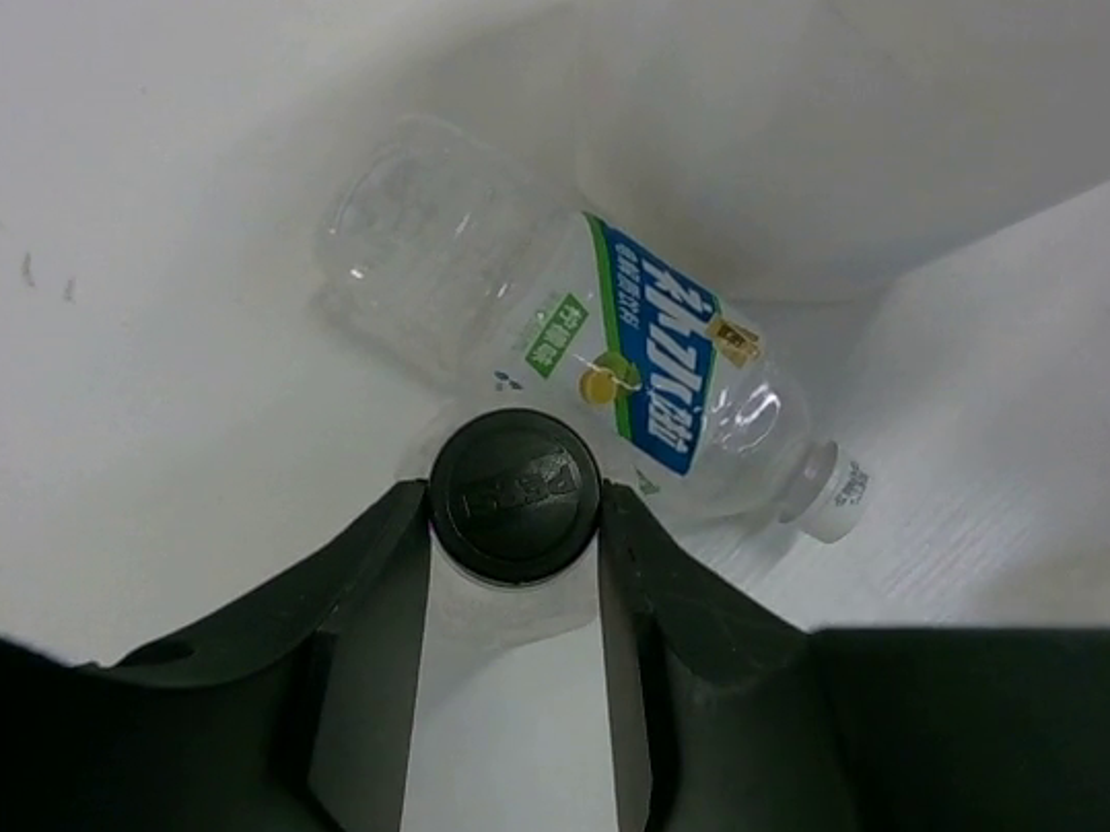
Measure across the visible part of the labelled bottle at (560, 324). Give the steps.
True size ≈ 19.6 cm
Edges: (347, 194), (860, 508)
Apparent size = √((860 - 347)² + (508 - 194)²) = 601 px
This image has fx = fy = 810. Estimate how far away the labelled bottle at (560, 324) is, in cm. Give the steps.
Distance = focal length × true size / apparent size = 810 × 19.6 / 601 = 26.4 cm
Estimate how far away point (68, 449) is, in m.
0.28
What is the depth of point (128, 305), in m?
0.29
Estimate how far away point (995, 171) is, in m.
0.18
